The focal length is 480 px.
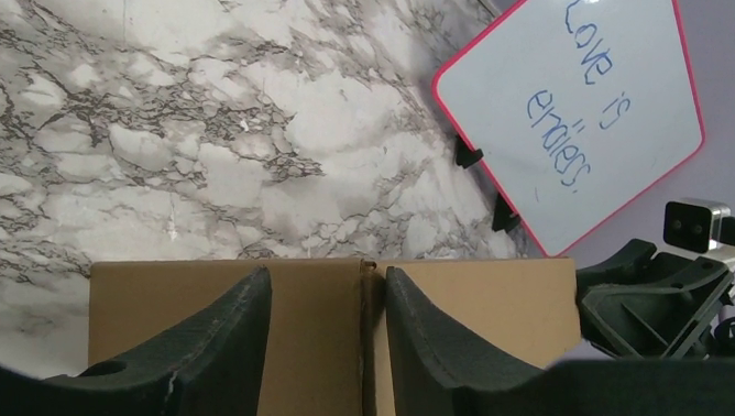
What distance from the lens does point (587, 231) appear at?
78.1 centimetres

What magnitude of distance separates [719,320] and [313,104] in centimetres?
47.0

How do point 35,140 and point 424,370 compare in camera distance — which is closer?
point 424,370

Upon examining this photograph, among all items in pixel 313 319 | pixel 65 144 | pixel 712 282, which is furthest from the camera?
pixel 712 282

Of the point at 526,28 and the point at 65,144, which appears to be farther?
the point at 526,28

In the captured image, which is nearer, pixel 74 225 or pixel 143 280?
pixel 143 280

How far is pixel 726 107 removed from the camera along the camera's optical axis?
737 millimetres

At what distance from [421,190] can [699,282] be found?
0.276 metres

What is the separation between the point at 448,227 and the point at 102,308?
43.5 cm

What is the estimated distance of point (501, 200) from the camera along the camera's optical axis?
0.731m

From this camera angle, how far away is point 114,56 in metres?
0.269

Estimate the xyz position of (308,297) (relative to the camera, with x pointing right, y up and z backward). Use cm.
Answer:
(-2.0, -3.1, -16.2)

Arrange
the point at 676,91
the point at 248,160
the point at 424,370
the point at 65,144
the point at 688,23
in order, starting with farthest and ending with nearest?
the point at 688,23, the point at 676,91, the point at 248,160, the point at 65,144, the point at 424,370

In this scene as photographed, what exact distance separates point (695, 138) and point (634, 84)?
0.606 feet

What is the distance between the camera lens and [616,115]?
661 mm

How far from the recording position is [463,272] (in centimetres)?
20.3

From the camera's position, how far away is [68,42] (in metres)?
0.248

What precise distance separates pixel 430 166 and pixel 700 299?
29.7 cm

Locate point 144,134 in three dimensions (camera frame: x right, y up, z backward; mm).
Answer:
(-133, 44, -280)

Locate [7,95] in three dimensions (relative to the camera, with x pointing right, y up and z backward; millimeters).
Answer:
(-175, 55, -223)

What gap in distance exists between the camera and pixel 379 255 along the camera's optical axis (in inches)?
18.55

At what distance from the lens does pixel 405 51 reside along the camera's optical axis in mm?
548

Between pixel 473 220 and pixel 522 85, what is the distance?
18.9cm
